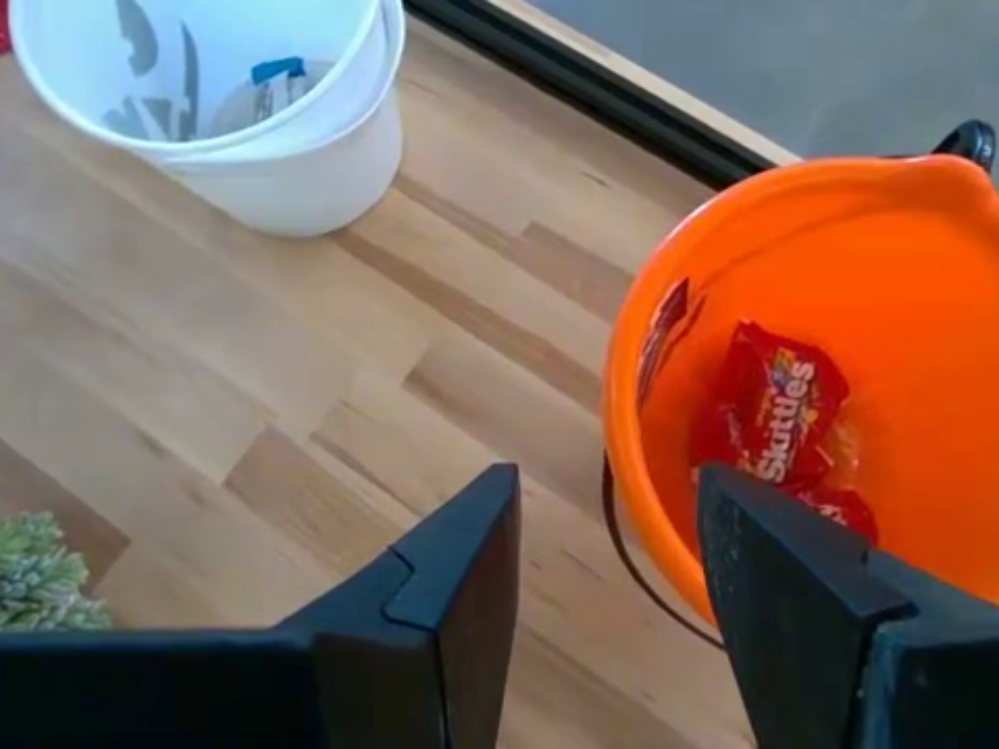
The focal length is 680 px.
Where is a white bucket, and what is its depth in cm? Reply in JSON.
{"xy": [136, 63], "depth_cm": 32.2}
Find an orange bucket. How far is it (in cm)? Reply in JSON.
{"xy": [871, 252], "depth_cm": 25.1}
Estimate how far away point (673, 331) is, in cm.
26.9
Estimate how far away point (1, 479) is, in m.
0.333
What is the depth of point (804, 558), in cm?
7.2
